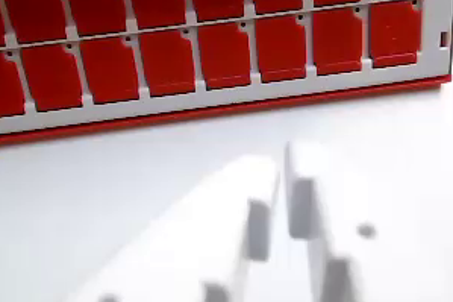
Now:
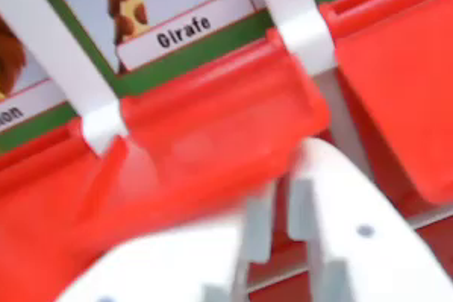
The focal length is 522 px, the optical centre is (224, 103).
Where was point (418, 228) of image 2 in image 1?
[318, 13]
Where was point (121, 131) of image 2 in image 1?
out of view
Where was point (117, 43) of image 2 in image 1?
out of view
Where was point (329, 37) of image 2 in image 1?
out of view
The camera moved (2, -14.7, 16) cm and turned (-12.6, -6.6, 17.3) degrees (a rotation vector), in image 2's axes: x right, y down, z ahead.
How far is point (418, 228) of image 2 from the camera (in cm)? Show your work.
In image 1: (318, 13)
Lens distortion: small
With the camera's turn undone = (318, 13) rotated by (12.6, 6.6, -17.3) degrees = (337, -151)
Shift in y = -151 - 228 = -379 px
Pixels from centre = -151 - 103 = -254 px
Depth = (focal length * move down - pixels from centre * move ahead) / shift = (522 * (-14.7) - (-254) * 16) / (-379) = (-7673.4 - (-4064)) / (-379) = -3609.4 / (-379) = 9.5 cm
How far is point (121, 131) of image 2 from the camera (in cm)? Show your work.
In image 1: out of view, so can't triangulate
Depth by eye ~ 7.5 cm
